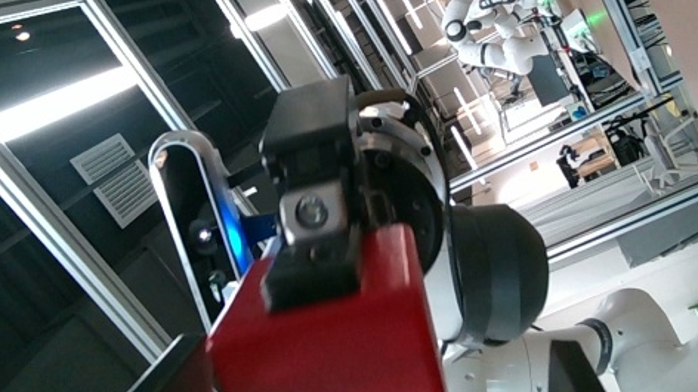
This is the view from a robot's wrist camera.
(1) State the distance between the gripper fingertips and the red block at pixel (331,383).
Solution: 33 millimetres
